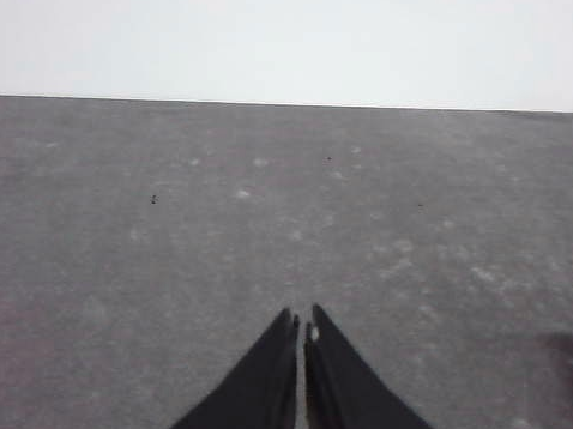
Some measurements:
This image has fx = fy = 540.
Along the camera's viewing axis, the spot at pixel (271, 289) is 14.5 inches out.
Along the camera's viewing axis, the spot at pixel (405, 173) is 21.9 inches out.
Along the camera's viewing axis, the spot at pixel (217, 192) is 19.4 inches out.
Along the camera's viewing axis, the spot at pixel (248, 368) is 3.9 inches out.
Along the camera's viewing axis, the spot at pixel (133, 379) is 11.6 inches out.
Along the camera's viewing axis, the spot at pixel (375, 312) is 13.9 inches out.
